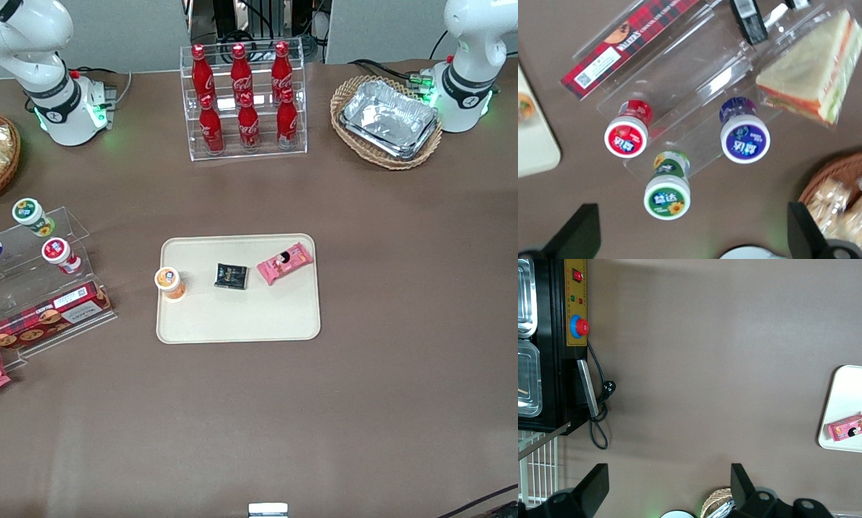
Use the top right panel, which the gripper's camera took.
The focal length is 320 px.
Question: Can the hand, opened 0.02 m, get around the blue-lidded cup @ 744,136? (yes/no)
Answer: No.

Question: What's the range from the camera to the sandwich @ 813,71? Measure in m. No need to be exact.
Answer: 0.34 m.

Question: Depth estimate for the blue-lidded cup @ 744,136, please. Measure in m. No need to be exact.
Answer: 0.36 m.

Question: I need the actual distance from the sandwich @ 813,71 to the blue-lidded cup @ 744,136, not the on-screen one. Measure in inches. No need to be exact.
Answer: 4 in.

